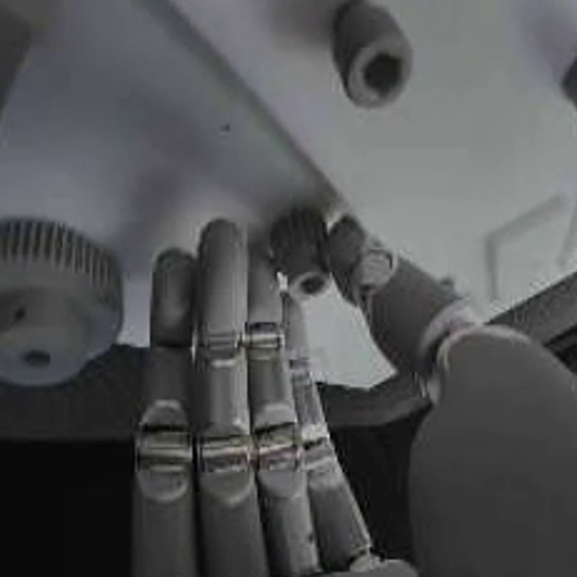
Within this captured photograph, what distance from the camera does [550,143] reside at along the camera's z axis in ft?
0.321

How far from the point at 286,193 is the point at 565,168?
0.122 meters

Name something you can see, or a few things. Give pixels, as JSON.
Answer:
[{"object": "gear", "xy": [33, 295]}]

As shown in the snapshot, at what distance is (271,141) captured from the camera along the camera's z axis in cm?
9.3

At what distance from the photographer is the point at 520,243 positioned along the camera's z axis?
16.0cm

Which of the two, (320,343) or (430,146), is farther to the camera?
(320,343)

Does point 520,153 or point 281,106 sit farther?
point 520,153

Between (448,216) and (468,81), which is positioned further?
(448,216)

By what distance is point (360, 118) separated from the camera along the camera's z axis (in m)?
0.080

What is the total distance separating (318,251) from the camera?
0.385 feet

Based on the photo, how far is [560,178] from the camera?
122 mm

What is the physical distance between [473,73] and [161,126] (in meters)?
0.077

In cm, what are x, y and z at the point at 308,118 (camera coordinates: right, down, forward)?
(0.3, -3.2, 7.7)

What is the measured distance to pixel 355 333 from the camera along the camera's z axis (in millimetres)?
223

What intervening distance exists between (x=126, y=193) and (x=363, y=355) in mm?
213

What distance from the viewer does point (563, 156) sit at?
10.6 cm

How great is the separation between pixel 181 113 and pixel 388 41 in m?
0.051

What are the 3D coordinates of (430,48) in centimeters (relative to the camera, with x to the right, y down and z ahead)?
(2.9, -4.5, 6.7)
